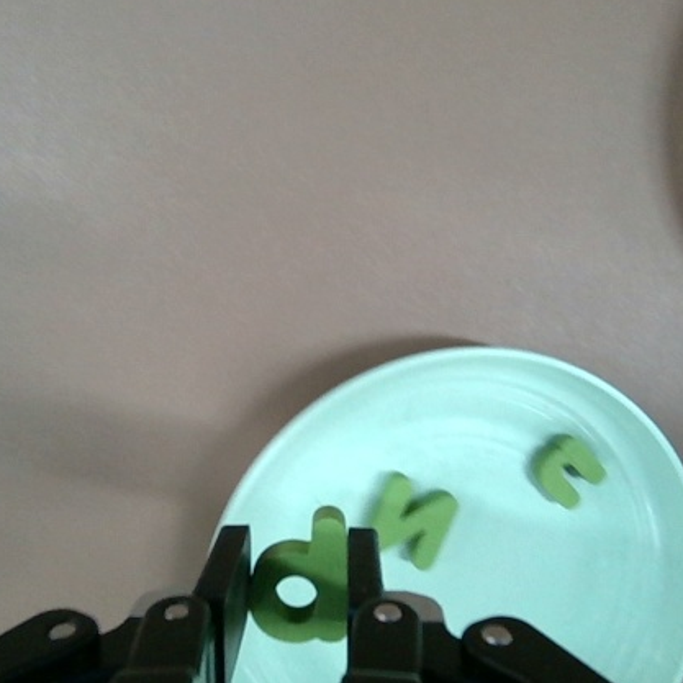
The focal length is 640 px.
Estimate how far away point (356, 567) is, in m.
0.138
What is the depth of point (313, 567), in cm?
14.8
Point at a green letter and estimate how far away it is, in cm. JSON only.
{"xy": [403, 520], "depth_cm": 24.9}
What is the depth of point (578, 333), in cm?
26.2
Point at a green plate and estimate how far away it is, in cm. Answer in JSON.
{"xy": [606, 574], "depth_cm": 26.6}
